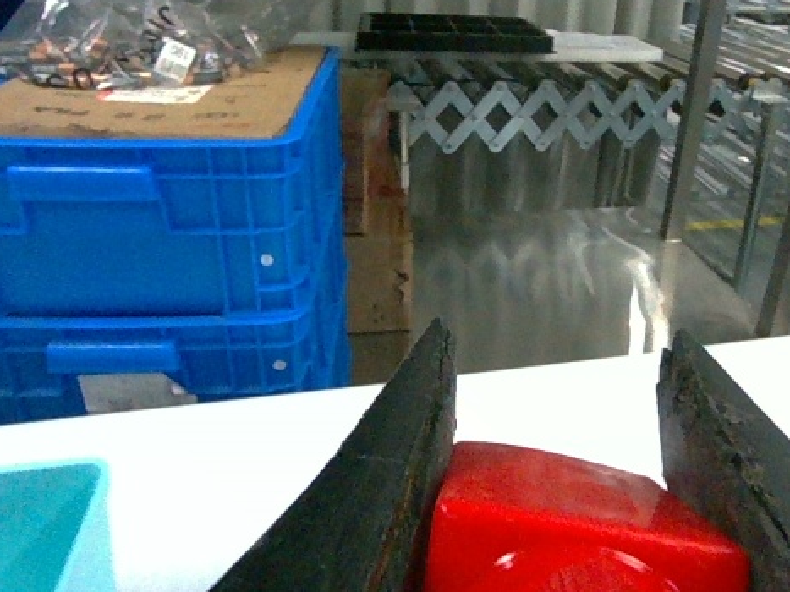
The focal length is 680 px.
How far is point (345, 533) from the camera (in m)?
0.061
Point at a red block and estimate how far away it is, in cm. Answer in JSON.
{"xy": [576, 533], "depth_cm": 6.9}
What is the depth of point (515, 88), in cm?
142.3
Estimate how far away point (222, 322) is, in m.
0.582
